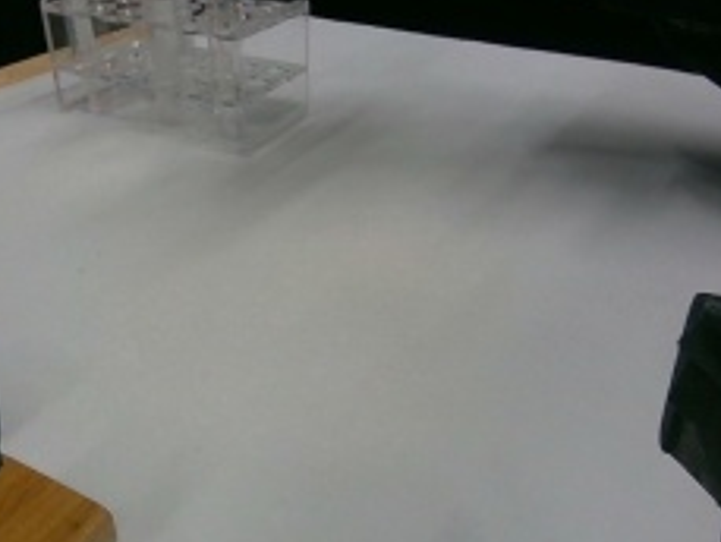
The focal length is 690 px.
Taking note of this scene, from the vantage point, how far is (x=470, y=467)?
0.723 ft

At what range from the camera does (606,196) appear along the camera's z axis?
0.381 m

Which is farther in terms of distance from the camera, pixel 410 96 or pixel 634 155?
pixel 410 96

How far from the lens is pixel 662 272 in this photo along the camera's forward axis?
0.322 m

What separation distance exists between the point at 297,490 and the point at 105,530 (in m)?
0.058

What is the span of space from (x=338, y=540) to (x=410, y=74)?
0.417 meters

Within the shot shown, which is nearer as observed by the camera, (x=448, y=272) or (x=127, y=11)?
(x=448, y=272)

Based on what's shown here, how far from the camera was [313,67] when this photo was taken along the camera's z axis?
21.64 inches

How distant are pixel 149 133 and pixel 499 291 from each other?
250mm

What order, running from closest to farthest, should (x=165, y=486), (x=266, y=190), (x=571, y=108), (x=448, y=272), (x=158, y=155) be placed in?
(x=165, y=486) → (x=448, y=272) → (x=266, y=190) → (x=158, y=155) → (x=571, y=108)

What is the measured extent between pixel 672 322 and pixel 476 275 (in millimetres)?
78

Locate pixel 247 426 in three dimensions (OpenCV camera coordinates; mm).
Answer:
(-39, 53, 227)

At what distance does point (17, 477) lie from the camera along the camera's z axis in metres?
0.183

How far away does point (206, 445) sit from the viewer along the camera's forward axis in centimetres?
21.8

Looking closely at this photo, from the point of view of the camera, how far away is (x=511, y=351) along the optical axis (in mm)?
269

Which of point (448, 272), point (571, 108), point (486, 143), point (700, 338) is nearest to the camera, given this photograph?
point (700, 338)

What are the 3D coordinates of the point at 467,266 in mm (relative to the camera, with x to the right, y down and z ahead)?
(47, -2, 318)

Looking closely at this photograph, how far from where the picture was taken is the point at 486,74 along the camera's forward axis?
544mm

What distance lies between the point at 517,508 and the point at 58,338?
0.179m

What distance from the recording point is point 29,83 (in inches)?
19.72

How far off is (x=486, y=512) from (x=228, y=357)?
107mm

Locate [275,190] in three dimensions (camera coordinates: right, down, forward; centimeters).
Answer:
(-4.7, -4.4, 37.1)

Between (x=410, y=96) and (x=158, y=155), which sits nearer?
(x=158, y=155)
